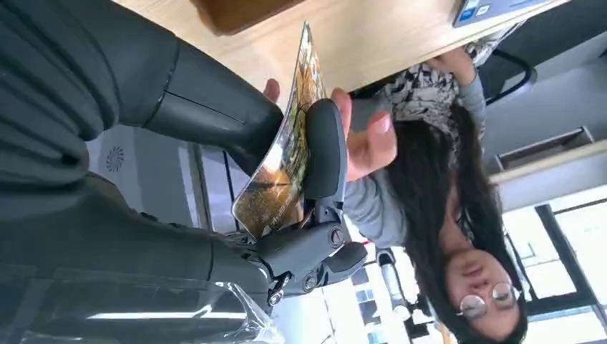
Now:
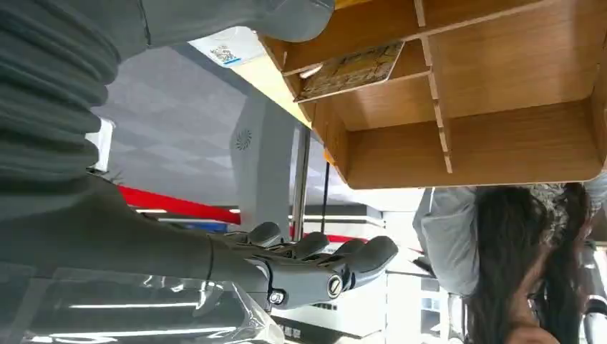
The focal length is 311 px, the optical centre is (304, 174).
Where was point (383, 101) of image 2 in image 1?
out of view
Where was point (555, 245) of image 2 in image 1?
[460, 164]
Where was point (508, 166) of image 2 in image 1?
out of view
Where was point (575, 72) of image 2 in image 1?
out of view
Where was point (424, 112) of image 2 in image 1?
out of view
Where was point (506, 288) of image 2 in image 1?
[435, 221]
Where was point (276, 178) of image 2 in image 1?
[167, 198]
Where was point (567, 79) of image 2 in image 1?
out of view
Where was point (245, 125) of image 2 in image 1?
[112, 146]
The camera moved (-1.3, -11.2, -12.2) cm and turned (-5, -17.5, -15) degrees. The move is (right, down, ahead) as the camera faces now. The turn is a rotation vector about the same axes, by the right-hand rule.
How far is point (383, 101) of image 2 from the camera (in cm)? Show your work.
In image 1: out of view, so can't triangulate
Depth by eye ≈ 27.3 cm
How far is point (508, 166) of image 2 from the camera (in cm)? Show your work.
In image 1: out of view, so can't triangulate
Depth by eye ≈ 23.8 cm
